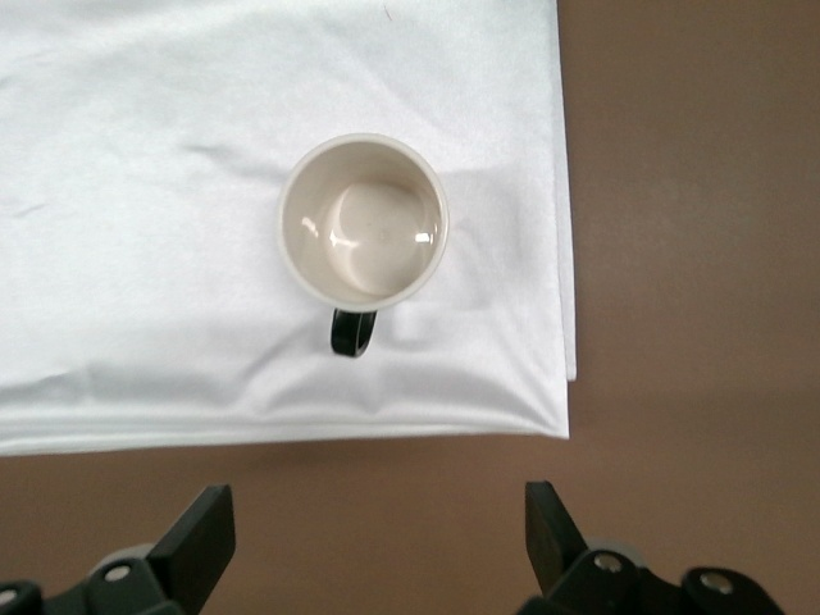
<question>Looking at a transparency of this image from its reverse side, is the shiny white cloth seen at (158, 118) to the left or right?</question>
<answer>right</answer>
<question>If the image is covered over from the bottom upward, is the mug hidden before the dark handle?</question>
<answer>no</answer>
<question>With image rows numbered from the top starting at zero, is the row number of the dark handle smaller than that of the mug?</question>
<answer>no</answer>
